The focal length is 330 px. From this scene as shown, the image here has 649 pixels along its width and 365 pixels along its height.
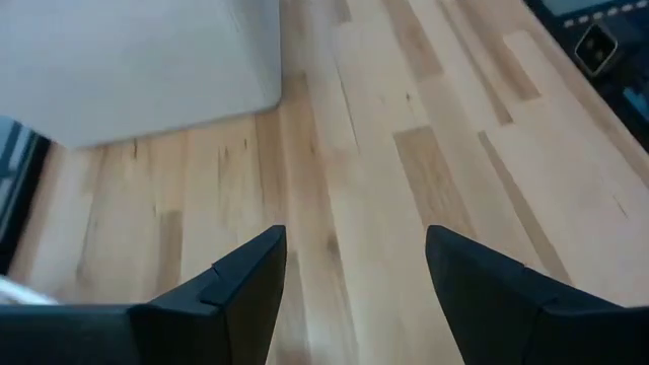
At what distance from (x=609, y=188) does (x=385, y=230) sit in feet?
0.72

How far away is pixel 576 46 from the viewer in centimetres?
39.4

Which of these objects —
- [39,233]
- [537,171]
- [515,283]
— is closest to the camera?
[515,283]

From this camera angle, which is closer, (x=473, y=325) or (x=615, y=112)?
(x=473, y=325)

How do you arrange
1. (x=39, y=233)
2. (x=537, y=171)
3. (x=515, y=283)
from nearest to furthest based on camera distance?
(x=515, y=283) → (x=537, y=171) → (x=39, y=233)

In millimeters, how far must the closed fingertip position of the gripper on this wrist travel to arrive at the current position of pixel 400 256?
226

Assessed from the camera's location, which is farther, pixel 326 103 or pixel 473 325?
pixel 326 103

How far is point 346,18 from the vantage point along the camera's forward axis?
0.51m

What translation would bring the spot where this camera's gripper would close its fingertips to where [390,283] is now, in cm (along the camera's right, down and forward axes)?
(5.0, 7.3, 20.1)

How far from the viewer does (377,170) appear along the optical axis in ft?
1.21

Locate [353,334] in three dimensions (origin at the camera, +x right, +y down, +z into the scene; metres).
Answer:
(0.023, 0.134, 0.295)

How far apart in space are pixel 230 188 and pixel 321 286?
16.5 centimetres

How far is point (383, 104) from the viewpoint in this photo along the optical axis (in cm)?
41.3

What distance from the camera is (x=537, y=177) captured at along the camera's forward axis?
1.088 feet

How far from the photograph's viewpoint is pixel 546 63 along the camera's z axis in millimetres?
396

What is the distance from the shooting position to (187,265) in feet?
1.18

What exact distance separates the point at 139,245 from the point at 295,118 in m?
0.24

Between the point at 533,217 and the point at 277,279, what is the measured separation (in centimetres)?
30.7

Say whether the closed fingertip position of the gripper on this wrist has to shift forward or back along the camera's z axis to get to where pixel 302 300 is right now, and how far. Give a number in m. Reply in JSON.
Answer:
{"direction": "forward", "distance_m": 0.209}

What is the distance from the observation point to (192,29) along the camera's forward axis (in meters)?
0.32

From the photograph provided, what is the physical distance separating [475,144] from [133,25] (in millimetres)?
364

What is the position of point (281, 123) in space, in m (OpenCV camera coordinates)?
(-0.060, -0.082, 0.429)

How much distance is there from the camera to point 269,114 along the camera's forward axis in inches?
17.37

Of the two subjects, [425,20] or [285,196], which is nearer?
[285,196]

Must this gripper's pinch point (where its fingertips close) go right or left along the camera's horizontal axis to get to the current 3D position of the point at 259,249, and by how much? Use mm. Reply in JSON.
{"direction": "left", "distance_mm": 28}

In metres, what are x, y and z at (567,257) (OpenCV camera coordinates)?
(0.216, 0.064, 0.292)

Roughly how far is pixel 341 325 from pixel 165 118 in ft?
1.08
